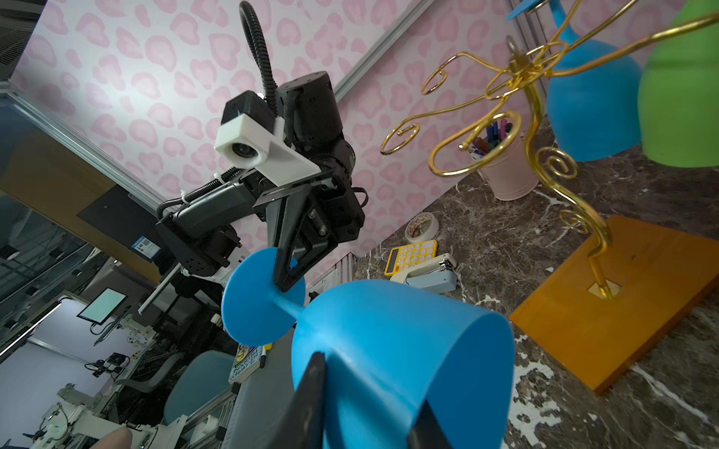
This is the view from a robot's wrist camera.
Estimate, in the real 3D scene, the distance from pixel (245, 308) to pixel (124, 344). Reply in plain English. Straight-line distance, pixel (245, 308) to pixel (124, 344): 3.715 m.
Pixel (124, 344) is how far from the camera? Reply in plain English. From where the picture was taken, pixel (124, 344) is about 2.722 m away.
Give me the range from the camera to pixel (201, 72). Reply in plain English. Pixel (201, 72) sits 0.633 m from the camera.
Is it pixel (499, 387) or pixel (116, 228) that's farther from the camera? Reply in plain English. In terms of distance to the camera, between pixel (499, 387) and pixel (116, 228) the larger belongs to pixel (116, 228).
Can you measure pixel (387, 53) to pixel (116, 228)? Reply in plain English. A string stretched from pixel (387, 53) to pixel (116, 228) would measure 0.967 m.
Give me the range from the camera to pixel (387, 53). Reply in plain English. From where the picture was taken, pixel (387, 53) is about 0.630 m away.
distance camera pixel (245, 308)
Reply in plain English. The distance from the camera to pixel (245, 308) is 0.173 m.
